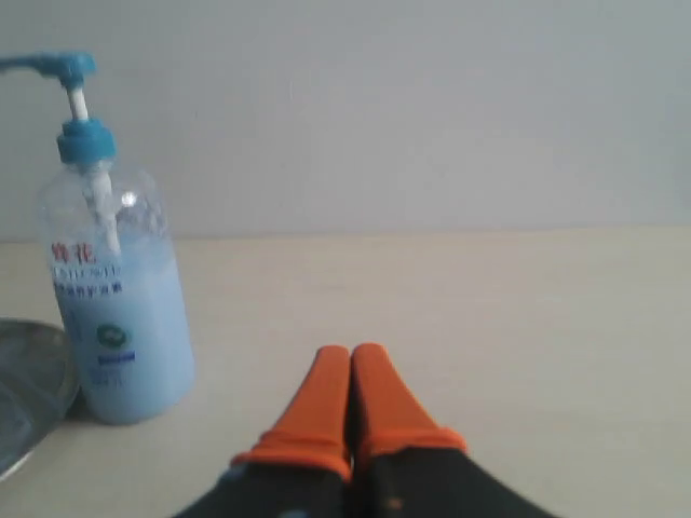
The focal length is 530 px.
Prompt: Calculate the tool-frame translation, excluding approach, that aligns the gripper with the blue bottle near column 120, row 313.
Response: 15.5cm left; 10.5cm down

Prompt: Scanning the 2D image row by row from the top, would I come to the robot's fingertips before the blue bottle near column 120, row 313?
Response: no

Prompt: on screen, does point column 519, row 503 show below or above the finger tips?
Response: below

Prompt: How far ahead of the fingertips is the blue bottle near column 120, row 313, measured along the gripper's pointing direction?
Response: ~23.5cm

